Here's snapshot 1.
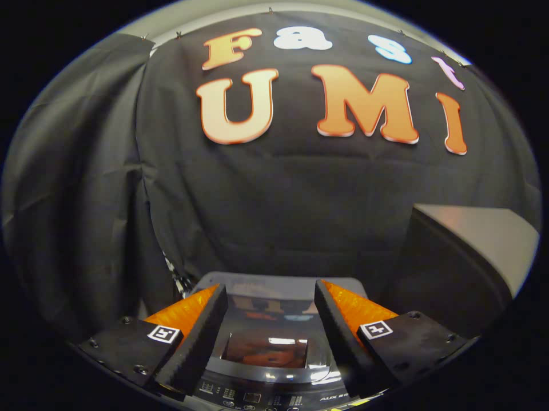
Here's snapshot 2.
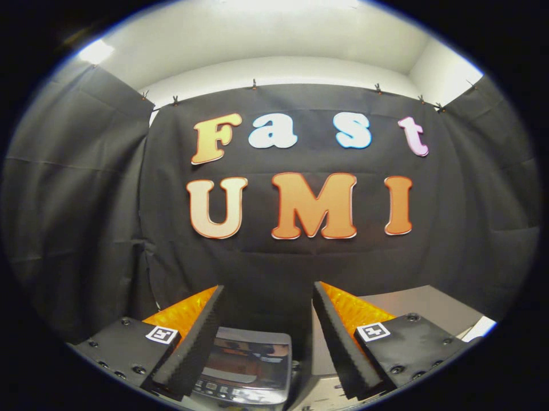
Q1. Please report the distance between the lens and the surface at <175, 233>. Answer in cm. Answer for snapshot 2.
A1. approximately 68.2 centimeters

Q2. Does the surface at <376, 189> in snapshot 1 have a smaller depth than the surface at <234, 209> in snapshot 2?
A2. yes

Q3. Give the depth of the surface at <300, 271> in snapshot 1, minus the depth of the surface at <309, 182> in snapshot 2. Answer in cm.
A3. -16.0 centimeters

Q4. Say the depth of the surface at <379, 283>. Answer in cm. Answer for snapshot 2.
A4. approximately 57.3 centimeters

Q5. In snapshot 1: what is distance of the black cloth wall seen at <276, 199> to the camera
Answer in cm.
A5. approximately 44.1 centimeters

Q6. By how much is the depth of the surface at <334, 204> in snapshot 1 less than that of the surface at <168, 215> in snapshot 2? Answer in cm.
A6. 27.5 centimeters

